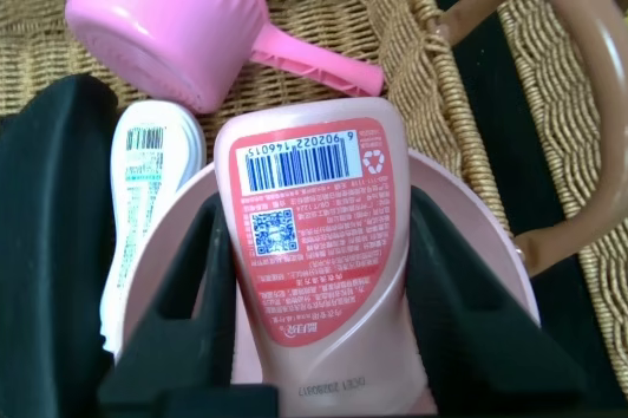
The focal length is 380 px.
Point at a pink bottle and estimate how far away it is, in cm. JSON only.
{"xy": [318, 294], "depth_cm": 9.9}
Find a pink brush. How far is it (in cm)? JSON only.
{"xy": [183, 53], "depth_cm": 16.8}
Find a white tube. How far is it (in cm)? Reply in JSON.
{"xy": [148, 202], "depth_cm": 18.4}
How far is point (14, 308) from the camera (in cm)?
16.9
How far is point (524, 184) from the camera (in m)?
0.231
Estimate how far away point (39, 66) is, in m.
0.243
